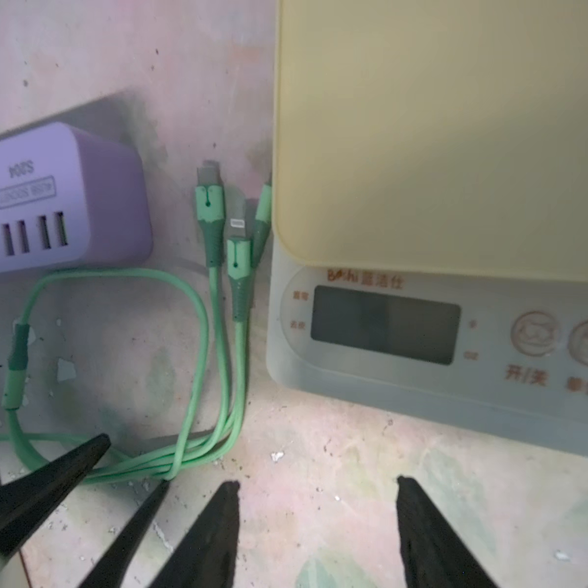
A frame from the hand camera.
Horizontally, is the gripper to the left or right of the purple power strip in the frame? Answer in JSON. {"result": "right"}
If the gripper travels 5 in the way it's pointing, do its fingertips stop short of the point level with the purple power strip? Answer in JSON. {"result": false}
